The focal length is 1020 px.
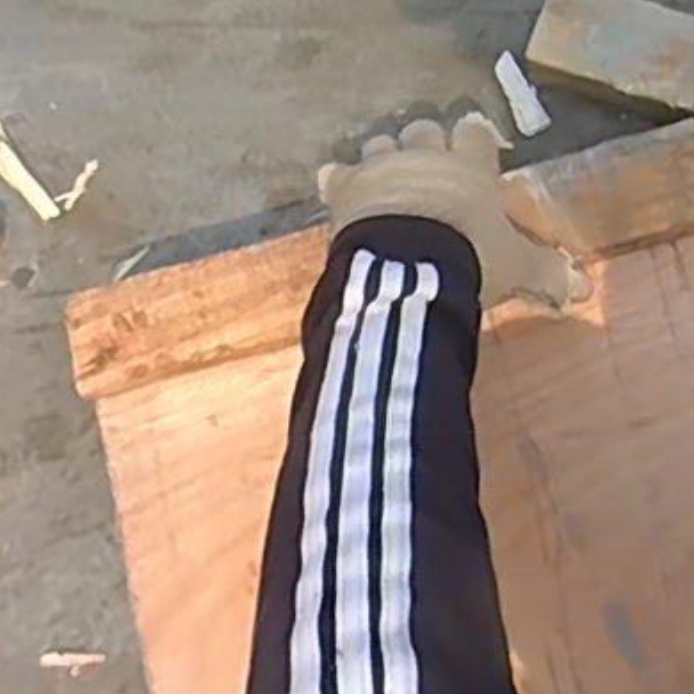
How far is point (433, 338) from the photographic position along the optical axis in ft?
1.341

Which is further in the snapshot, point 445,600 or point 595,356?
point 595,356

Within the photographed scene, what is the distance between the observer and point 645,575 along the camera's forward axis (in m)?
0.571

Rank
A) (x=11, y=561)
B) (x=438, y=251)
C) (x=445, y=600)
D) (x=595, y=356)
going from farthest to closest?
(x=11, y=561) → (x=595, y=356) → (x=438, y=251) → (x=445, y=600)

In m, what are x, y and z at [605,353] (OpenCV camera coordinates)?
(0.149, 0.003, 0.582)

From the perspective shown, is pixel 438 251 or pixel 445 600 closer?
pixel 445 600

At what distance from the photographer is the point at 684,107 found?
23.72 inches

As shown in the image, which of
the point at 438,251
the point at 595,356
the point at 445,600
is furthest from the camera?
the point at 595,356

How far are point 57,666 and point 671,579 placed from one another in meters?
0.349

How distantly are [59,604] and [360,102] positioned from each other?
0.357 m

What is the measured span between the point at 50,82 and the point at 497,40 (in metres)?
0.315

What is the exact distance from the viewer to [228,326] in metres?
0.577

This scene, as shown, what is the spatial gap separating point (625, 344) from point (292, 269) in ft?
0.637

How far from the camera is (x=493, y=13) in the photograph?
2.219 ft

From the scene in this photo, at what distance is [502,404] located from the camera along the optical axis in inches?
23.17

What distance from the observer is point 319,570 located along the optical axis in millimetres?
315

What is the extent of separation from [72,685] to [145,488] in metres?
0.120

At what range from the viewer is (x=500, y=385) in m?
0.589

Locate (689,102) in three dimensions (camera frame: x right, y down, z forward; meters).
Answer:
(0.213, -0.151, 0.601)

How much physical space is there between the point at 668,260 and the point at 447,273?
20.8cm

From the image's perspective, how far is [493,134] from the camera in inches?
21.70

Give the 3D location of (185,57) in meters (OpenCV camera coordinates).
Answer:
(-0.113, -0.205, 0.715)

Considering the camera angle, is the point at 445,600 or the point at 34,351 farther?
the point at 34,351
